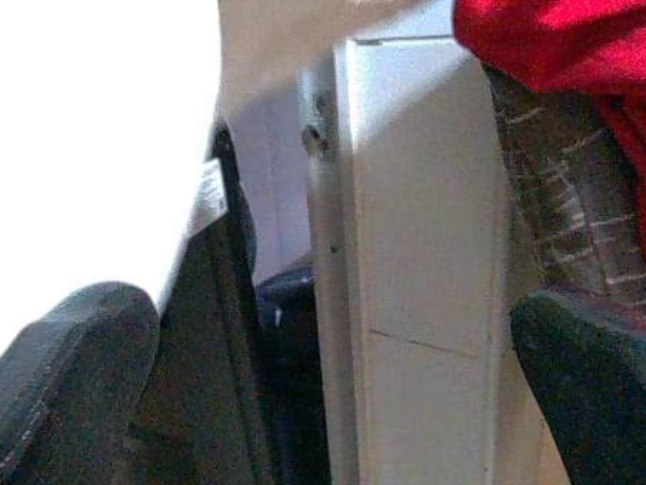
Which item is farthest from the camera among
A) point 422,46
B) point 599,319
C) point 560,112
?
point 422,46

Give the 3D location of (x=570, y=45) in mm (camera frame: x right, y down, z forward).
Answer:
(93, -74, 224)

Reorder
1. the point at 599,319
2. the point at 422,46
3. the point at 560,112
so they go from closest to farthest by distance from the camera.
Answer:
the point at 599,319 → the point at 560,112 → the point at 422,46

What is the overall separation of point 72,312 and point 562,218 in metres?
0.249

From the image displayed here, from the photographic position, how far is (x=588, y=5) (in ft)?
0.696

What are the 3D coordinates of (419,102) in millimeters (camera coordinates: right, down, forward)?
(71, -105, 444)

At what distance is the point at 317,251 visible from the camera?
53.5cm

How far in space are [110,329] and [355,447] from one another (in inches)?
22.27

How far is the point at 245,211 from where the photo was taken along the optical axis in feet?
1.624

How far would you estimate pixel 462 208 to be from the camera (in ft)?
1.476

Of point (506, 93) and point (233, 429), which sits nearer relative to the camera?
point (506, 93)

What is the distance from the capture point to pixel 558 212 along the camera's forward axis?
28.0 centimetres

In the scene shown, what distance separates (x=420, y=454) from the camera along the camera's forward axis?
56.6 centimetres

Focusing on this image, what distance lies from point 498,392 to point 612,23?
0.349 m

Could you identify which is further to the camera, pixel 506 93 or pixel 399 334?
pixel 399 334

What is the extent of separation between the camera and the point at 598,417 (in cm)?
7.8

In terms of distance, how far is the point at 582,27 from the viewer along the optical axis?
0.220 m

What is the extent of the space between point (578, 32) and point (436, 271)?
0.280 metres

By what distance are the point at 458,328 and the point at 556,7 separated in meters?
0.316

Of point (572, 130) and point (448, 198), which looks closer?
point (572, 130)

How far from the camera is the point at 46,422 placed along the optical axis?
0.062m

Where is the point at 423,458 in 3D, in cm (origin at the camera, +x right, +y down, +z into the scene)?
(9.7, 21.0, 56.6)
